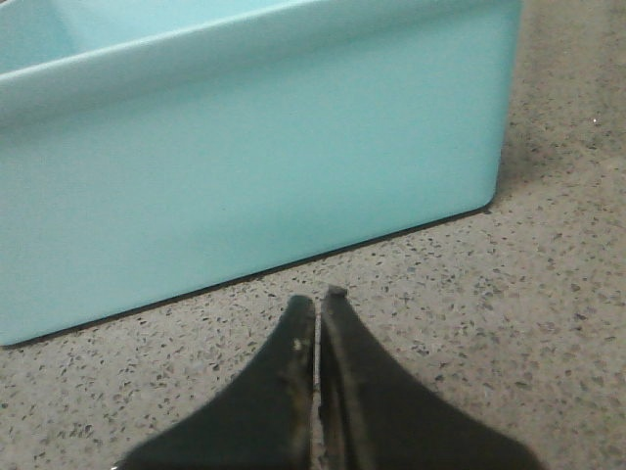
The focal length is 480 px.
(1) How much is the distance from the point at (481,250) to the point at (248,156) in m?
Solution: 0.098 m
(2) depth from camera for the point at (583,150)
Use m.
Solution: 0.234 m
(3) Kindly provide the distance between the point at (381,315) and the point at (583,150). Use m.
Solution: 0.139 m
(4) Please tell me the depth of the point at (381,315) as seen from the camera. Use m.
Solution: 0.173 m
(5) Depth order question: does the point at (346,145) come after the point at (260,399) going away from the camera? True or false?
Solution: true
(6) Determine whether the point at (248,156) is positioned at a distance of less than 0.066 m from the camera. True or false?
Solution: false
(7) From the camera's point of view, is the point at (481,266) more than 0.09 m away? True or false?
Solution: true
